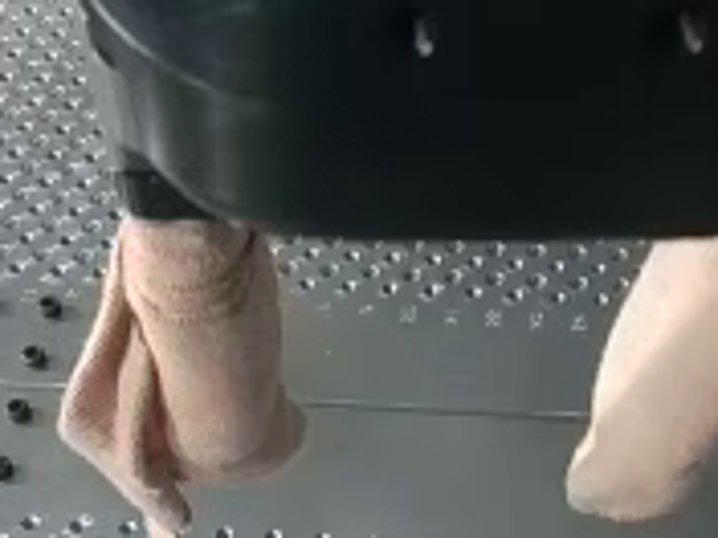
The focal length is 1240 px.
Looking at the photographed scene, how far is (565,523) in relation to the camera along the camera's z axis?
0.50 metres

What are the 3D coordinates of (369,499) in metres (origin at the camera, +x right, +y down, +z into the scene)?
(0.004, 0.096, 0.510)

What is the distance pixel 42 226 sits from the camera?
2.033 ft

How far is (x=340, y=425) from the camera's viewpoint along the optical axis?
1.757ft

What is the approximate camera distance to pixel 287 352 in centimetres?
56.4

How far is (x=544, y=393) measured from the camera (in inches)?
21.58

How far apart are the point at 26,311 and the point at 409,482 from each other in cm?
20.1

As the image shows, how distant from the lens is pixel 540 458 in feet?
1.72

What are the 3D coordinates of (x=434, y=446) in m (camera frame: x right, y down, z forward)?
(0.033, 0.076, 0.529)

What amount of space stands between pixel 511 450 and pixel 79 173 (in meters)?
0.27

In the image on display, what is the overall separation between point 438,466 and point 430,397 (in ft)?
0.12

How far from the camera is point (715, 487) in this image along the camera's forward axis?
20.29 inches

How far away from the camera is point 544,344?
22.30 inches

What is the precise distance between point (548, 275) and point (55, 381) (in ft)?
0.77

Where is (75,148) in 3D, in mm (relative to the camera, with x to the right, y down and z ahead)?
(-149, -63, 659)

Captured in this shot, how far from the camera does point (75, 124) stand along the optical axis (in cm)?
67.2

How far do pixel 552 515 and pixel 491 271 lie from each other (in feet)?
0.46
